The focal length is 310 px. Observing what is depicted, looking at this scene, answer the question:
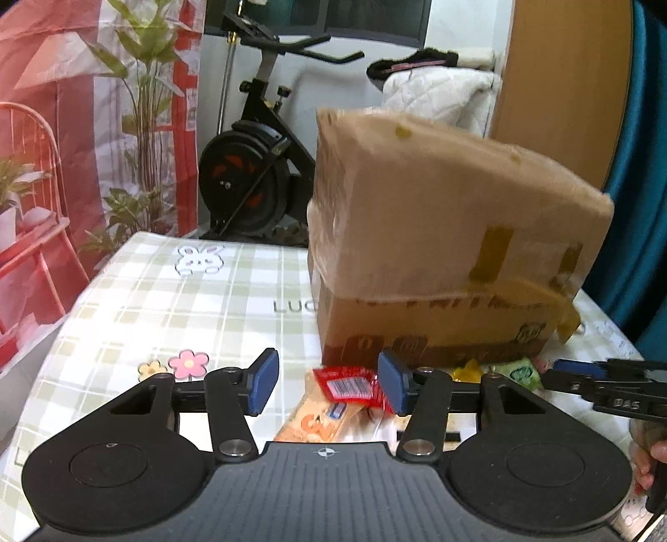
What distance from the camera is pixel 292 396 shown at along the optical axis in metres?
0.27

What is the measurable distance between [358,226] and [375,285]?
5.1cm

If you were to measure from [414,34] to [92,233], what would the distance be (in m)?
1.46

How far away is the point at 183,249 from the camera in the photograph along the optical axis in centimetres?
43.6

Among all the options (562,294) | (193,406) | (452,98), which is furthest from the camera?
(452,98)

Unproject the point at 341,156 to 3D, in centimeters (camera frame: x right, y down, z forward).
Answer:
(0.6, -8.5, 19.9)

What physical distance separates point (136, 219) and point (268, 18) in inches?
49.14

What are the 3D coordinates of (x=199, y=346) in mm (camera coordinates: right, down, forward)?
(-138, 66, 296)

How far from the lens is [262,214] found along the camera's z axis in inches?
50.34

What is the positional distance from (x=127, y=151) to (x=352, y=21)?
46.28 inches

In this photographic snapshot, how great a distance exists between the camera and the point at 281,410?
0.834 feet

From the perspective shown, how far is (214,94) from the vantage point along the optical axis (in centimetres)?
123.8

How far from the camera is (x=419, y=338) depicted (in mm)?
278

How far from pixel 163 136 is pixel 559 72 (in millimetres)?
1064

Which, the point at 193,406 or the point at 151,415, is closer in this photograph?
the point at 151,415

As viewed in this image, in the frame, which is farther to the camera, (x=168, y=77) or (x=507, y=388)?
(x=168, y=77)

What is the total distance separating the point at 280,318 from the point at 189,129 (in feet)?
2.78

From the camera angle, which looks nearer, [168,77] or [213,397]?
[213,397]

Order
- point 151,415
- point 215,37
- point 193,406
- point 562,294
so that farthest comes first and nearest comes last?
point 215,37
point 562,294
point 193,406
point 151,415

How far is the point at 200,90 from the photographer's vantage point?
115.6 cm

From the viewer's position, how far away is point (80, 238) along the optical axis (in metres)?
0.62

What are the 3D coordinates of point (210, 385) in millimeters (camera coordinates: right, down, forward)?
(-37, 31, 86)

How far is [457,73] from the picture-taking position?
2.180 feet
